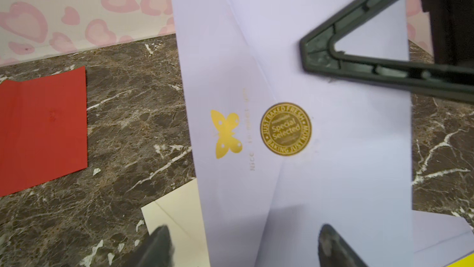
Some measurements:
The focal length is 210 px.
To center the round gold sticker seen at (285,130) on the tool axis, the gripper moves 0.8 inches to the right and 1.4 inches up.
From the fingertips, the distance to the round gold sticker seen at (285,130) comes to 1.9 inches.
